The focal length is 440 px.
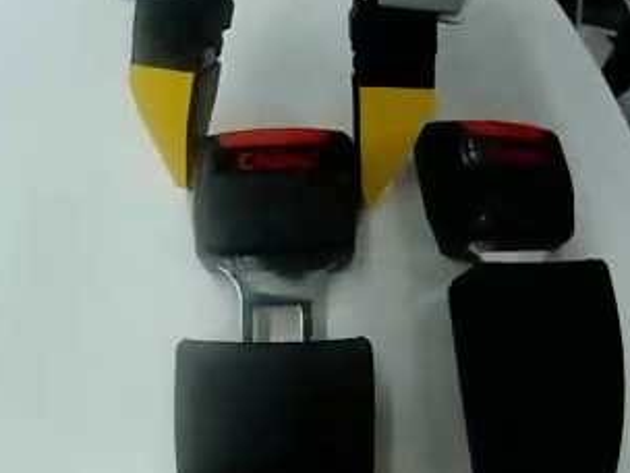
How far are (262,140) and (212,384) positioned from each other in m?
0.075

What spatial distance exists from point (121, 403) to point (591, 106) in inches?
9.83

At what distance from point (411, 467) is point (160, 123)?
13.4 cm

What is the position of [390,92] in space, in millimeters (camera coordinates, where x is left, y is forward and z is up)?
(-22, 119, 41)

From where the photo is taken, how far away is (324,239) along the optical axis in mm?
128

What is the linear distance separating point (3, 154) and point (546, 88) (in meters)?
0.257

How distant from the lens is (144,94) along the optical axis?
125mm

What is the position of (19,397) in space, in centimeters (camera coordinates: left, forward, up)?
(10.2, 12.0, -5.2)

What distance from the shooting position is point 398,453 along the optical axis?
121mm

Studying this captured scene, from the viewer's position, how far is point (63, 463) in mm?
112

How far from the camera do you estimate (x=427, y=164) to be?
0.455 ft

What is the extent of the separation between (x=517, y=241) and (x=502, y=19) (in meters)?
0.154

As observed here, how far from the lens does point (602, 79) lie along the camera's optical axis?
0.202 m

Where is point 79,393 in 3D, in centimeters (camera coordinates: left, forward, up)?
(7.7, 12.3, -4.9)

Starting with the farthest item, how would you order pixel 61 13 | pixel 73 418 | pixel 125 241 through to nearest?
pixel 61 13, pixel 125 241, pixel 73 418

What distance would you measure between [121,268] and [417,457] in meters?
0.117

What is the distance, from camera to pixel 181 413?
0.302 feet

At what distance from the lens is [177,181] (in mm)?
147

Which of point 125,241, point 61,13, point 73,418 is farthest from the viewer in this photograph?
point 61,13

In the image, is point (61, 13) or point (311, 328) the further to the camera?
point (61, 13)

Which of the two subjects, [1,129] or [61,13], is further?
[61,13]

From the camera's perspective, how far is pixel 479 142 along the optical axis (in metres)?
0.133

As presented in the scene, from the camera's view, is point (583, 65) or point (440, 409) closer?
point (440, 409)
